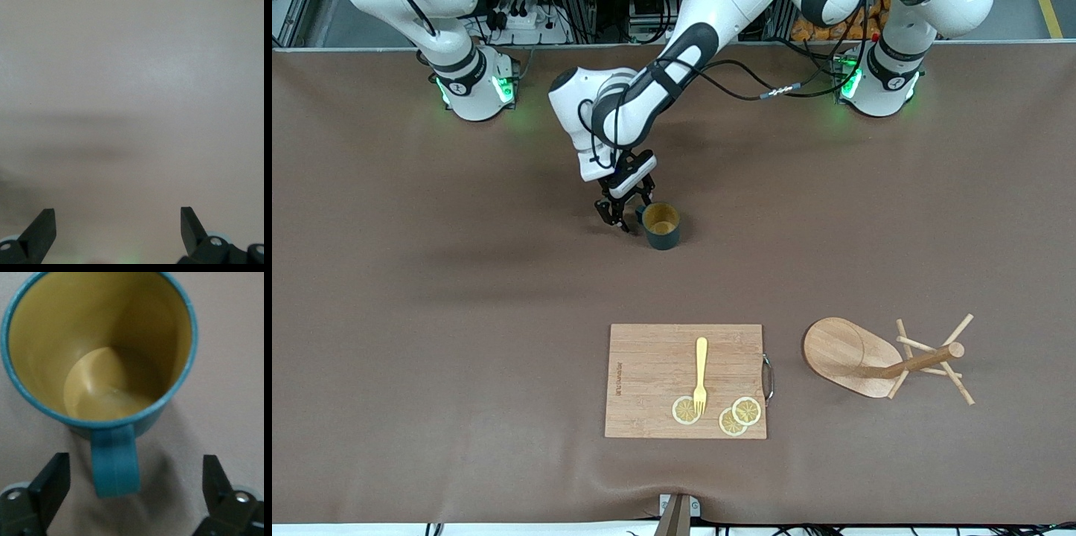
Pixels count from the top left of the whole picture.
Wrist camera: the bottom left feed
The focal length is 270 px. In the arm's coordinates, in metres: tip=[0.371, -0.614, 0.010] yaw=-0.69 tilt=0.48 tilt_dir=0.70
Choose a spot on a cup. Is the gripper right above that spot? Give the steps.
Cup: at (98, 343)
Spot straight below the gripper: (136, 473)
Offset right in the image ≈ -0.028 m
Offset up in the image ≈ 0.091 m
Image right, in the arm's axes = (cos(yaw), sin(yaw)) = (cos(-0.69), sin(-0.69)) = (0.771, -0.637)
Image up, in the arm's axes = (-sin(yaw), cos(yaw)) = (0.637, 0.771)
Move = offset right × image right + offset up × image up = -0.028 × (0.771, -0.637) + 0.091 × (0.637, 0.771) = (0.036, 0.088) m
New position = tip + move = (0.371, -0.614) + (0.036, 0.088) = (0.407, -0.526) m
Distance to move = √(0.036² + 0.088²) = 0.095 m
Lined up (within 0.02 m)? 0.095 ≥ 0.02, so no
